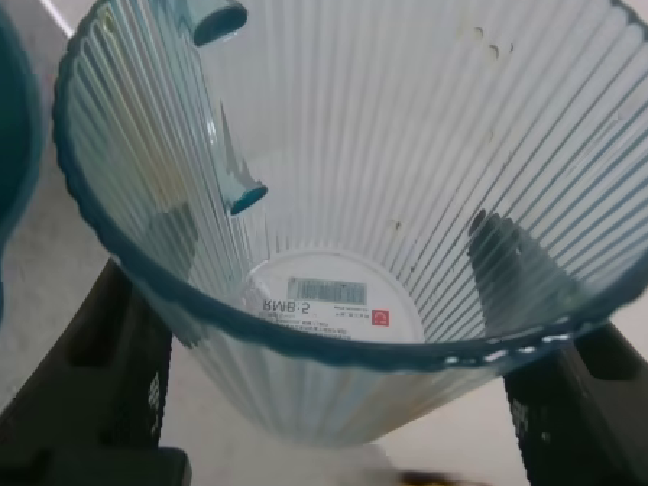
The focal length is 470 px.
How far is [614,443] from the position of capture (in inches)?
2.81

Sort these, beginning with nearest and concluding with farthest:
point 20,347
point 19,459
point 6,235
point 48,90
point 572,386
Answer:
point 19,459
point 572,386
point 6,235
point 20,347
point 48,90

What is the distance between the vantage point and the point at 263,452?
487 mm

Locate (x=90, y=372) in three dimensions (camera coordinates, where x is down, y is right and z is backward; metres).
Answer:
(0.021, -0.038, -0.073)

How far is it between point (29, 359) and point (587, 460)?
25.9 centimetres

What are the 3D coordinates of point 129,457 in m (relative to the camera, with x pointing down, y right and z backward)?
(0.028, -0.026, -0.060)

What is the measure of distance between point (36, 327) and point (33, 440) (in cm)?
21.9

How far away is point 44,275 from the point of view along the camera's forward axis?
253 millimetres

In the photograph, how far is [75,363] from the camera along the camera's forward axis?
0.07 meters

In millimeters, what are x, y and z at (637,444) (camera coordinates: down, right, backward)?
(29, 45, -71)

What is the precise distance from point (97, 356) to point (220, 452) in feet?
1.23

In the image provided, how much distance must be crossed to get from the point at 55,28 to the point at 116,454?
0.31 meters

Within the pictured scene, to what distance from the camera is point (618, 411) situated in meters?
0.07

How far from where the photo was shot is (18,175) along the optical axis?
0.16m

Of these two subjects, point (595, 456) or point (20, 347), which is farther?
point (20, 347)

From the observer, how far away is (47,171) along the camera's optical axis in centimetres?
26.2

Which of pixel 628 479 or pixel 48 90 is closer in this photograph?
pixel 628 479

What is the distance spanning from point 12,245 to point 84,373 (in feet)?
0.69

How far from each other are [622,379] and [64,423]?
0.292 ft

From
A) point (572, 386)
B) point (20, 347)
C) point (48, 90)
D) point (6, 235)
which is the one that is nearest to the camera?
point (572, 386)

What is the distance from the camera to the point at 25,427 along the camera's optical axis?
0.06 meters

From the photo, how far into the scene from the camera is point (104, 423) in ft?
0.22
